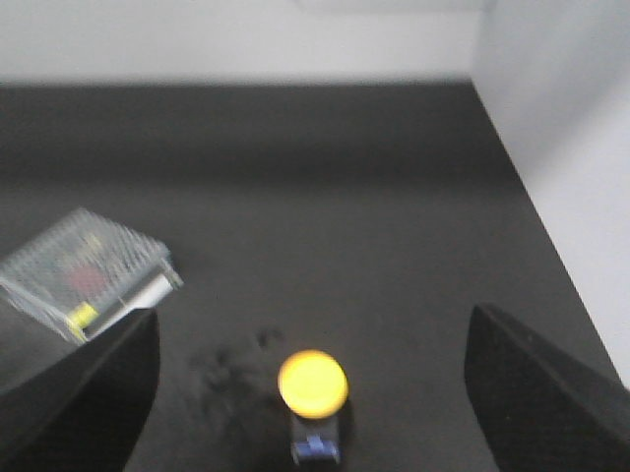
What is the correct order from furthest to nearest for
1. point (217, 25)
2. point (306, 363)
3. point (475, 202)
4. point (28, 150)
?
point (217, 25) > point (28, 150) > point (475, 202) > point (306, 363)

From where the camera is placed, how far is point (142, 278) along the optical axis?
417mm

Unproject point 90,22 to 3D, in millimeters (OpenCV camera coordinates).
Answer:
(-339, -300, 742)

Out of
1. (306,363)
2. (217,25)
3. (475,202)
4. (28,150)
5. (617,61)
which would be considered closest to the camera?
(306,363)

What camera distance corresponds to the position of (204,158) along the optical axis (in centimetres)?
61.3

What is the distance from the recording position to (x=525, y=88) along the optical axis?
555mm

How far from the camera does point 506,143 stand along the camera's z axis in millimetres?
610

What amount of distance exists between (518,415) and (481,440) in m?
0.275

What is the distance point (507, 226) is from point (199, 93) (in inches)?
19.58

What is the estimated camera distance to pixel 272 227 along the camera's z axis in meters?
0.509

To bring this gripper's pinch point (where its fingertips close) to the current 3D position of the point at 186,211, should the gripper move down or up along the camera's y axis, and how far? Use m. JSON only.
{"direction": "up", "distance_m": 0.039}

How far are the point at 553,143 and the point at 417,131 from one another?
20.1cm

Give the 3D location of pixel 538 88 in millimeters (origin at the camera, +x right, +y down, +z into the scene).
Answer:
(237, -140, 516)

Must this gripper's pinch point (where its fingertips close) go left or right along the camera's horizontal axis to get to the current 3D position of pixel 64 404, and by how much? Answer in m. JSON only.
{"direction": "left", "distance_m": 0.039}

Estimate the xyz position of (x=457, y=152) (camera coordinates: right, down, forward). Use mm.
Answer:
(179, -84, 609)

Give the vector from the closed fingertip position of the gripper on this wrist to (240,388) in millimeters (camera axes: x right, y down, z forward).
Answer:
(-56, 98, 249)

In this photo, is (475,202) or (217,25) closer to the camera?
(475,202)

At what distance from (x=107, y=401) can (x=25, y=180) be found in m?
0.584

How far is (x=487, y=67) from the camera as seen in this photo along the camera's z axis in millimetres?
690

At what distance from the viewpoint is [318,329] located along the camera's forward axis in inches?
16.08

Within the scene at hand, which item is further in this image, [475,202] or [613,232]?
[475,202]

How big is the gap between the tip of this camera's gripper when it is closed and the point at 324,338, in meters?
0.289

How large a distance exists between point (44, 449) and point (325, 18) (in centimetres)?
73.4

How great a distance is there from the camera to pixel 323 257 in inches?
18.65

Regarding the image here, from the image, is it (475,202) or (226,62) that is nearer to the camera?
(475,202)

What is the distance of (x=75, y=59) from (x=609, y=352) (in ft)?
2.678

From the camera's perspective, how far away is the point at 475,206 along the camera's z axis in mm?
527
